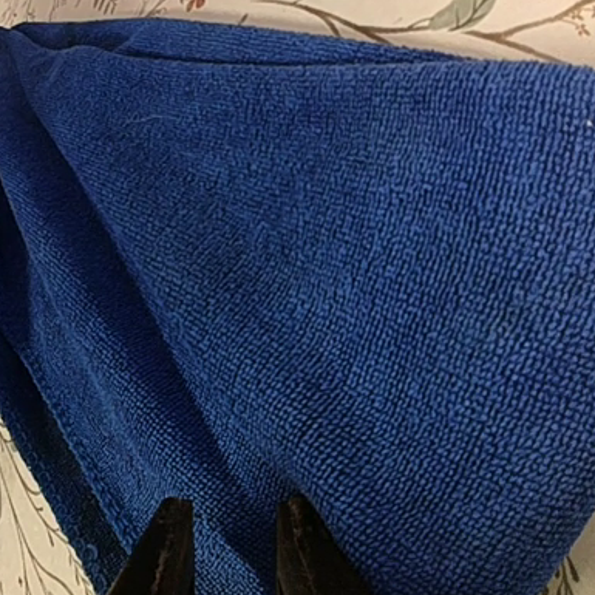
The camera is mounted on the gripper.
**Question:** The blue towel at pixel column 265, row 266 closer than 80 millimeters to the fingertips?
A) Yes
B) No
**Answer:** A)

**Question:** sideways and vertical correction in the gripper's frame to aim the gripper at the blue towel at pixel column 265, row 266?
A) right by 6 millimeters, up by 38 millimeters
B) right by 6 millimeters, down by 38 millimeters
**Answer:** A)

